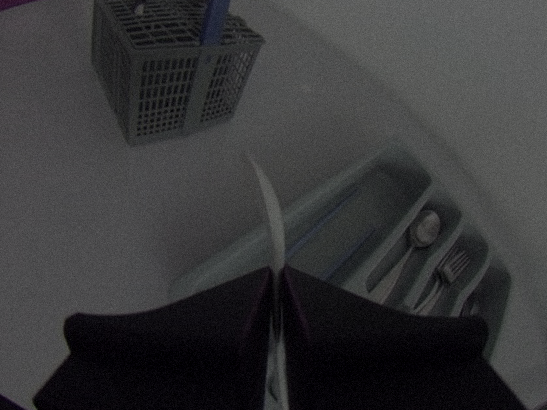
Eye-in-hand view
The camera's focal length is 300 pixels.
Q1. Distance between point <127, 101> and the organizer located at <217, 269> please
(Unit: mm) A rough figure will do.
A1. 182 mm

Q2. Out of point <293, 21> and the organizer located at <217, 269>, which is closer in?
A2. the organizer located at <217, 269>

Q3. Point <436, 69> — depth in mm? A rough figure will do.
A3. 546 mm

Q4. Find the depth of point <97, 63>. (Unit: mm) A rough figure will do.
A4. 320 mm

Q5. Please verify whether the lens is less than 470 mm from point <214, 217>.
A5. yes

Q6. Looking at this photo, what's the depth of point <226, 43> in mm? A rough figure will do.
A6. 255 mm

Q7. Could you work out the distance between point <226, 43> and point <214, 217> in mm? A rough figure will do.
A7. 171 mm

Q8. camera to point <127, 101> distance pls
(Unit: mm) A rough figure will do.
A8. 250 mm

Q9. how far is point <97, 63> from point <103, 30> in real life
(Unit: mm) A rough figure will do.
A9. 73 mm

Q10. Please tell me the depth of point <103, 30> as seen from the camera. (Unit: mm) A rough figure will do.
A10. 261 mm

